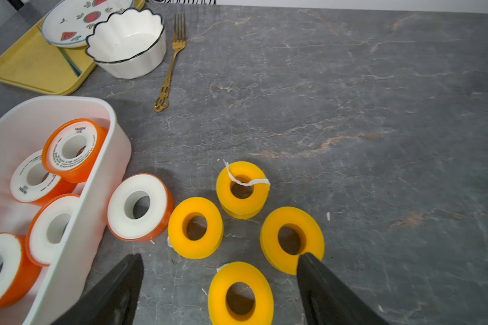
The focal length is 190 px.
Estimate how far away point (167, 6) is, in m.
0.44
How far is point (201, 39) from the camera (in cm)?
37.3
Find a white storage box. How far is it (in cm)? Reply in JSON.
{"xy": [41, 114], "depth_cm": 26.3}
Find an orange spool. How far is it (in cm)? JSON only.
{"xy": [73, 146], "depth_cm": 23.4}
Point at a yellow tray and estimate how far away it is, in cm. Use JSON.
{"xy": [33, 67], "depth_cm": 38.6}
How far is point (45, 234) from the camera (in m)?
0.21
